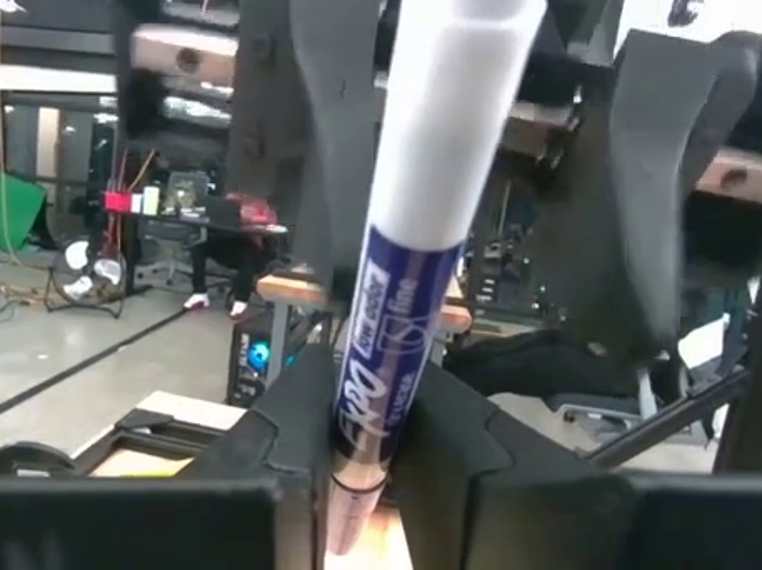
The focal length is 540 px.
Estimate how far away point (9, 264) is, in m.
4.871
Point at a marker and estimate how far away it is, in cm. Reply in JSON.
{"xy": [471, 14], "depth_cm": 4.1}
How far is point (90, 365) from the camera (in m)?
3.216
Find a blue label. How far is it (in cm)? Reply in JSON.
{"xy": [404, 275], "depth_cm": 5.9}
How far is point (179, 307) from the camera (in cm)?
468.0
